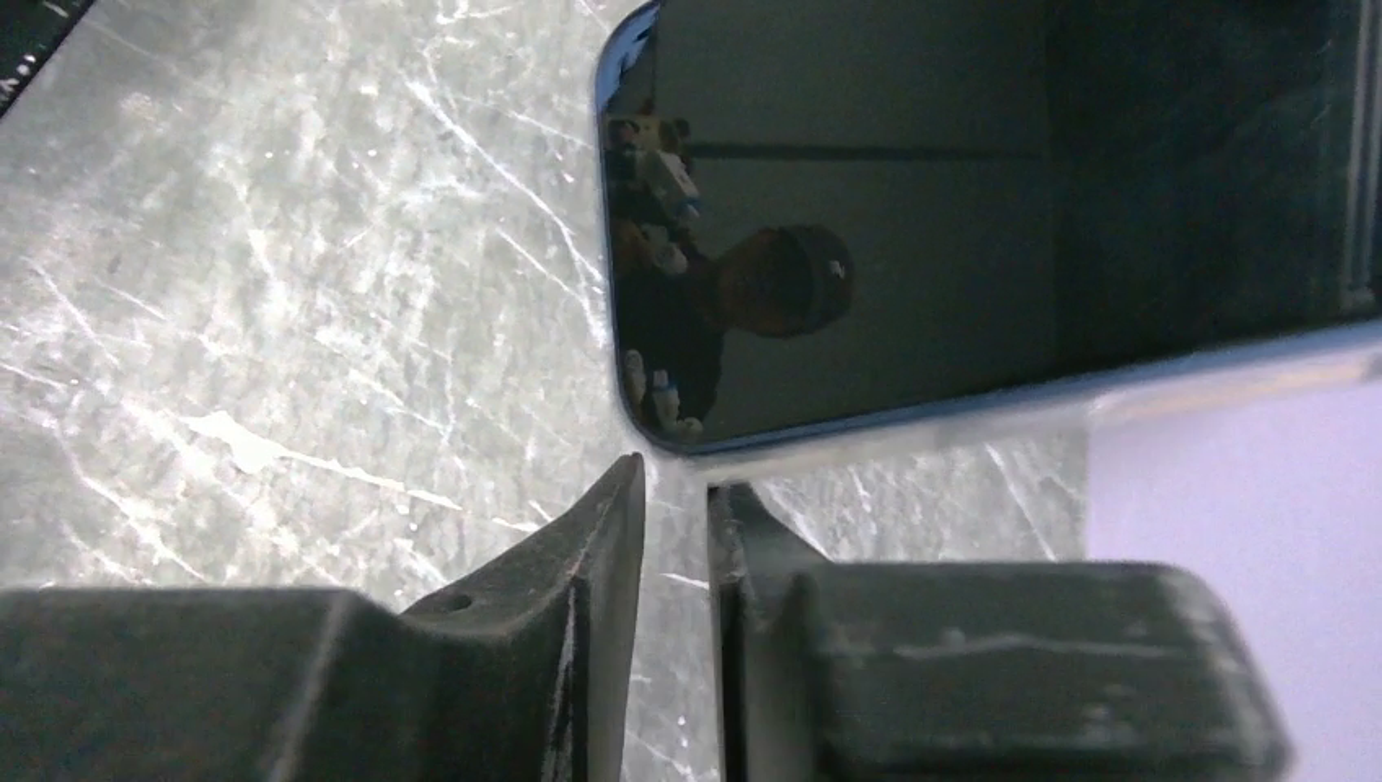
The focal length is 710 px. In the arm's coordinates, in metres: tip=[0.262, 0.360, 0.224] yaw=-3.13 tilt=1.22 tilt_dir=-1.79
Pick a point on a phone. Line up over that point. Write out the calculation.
Phone: at (991, 219)
Spot straight below the gripper: (676, 476)
Offset right in the picture: about -0.010 m, ignoring height (the point only appears right of the landing spot because of the viewpoint)
Offset up in the picture: about 0.015 m
Picture right, in the arm's axes = (cos(yaw), sin(yaw)) = (cos(-3.13), sin(-3.13)) = (-1.000, -0.012)
Picture up, in the arm's axes = (-sin(yaw), cos(yaw)) = (0.012, -1.000)
Move = offset right * picture right + offset up * picture up = -0.010 * (-1.000, -0.012) + 0.015 * (0.012, -1.000) = (0.010, -0.015) m
New position = tip + move = (0.262, 0.360) + (0.010, -0.015) = (0.272, 0.345) m
Length of the move = sqrt(0.010^2 + (-0.015)^2) = 0.018 m
Lined up already (within 0.02 m)? 0.018 < 0.02, so yes
